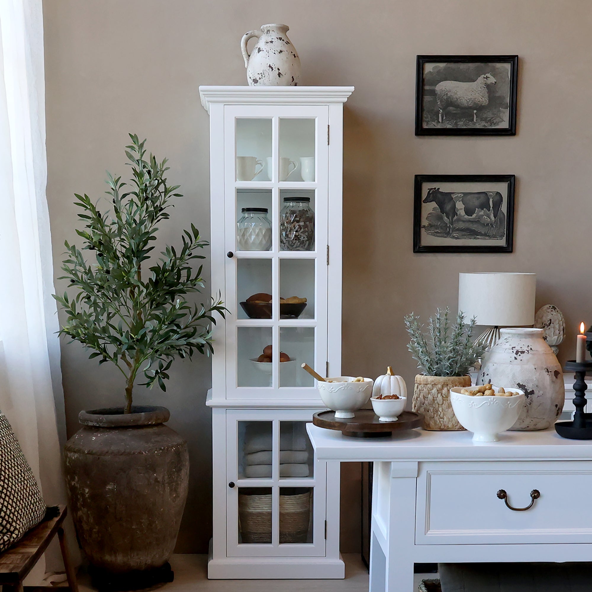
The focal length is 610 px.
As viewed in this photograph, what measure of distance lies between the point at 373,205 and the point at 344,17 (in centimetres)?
90

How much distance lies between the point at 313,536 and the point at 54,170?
6.77 ft

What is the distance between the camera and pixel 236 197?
2586mm

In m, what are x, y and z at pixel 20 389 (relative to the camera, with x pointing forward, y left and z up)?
(2.44, 1.10, -0.38)

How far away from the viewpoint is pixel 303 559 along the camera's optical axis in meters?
2.66

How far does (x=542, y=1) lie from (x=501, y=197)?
95 centimetres

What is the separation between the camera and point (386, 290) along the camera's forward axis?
295 centimetres

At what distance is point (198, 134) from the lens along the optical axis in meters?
2.89

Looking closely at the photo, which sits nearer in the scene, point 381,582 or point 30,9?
point 381,582

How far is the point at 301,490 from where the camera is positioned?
8.77 ft

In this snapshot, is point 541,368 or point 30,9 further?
point 30,9

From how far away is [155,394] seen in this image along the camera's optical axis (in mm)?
2930

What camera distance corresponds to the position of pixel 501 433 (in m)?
1.45

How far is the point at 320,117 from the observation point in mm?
2564

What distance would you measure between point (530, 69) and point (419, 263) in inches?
42.2

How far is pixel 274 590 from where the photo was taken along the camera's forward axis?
2551 millimetres

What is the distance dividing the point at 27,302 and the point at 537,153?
2444mm

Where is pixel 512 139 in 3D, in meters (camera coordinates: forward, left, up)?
(2.94, -1.04, 0.75)

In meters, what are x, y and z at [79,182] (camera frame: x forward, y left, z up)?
(2.88, 1.03, 0.54)

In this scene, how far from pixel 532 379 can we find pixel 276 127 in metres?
1.58

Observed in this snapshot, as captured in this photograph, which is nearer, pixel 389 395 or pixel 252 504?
pixel 389 395
